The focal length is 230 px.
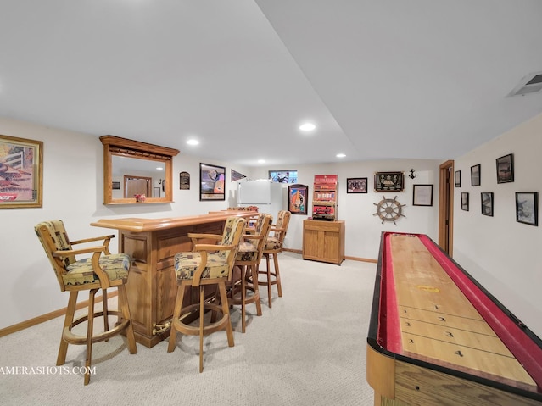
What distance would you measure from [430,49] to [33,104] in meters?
2.93

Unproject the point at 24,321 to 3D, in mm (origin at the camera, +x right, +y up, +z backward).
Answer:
(-2665, -1281, -2510)

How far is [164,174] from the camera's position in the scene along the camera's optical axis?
4010 mm

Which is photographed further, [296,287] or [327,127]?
[296,287]

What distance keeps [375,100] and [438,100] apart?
37cm

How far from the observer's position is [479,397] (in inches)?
27.1

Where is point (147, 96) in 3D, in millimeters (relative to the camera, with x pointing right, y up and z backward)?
(-973, 839, -1823)

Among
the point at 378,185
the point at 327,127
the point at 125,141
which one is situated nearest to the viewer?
the point at 327,127

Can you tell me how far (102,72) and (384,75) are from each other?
5.48 feet

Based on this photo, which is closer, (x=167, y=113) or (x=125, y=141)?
(x=167, y=113)

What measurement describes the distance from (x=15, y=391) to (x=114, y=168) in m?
2.48

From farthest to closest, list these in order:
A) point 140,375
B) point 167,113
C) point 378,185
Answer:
point 378,185
point 167,113
point 140,375

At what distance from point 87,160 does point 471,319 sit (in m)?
4.02

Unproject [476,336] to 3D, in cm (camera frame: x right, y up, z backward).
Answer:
(89, -58, -101)

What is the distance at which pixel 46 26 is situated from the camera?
1056mm

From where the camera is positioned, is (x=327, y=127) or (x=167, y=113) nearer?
(x=167, y=113)

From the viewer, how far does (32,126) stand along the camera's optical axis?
8.42 ft

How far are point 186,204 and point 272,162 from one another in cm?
220

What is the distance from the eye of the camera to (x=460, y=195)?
3.20 metres

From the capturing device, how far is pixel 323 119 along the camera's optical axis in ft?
7.69

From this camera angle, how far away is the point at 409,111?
5.47 feet

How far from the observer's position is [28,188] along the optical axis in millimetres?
2533

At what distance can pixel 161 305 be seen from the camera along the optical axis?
7.53ft
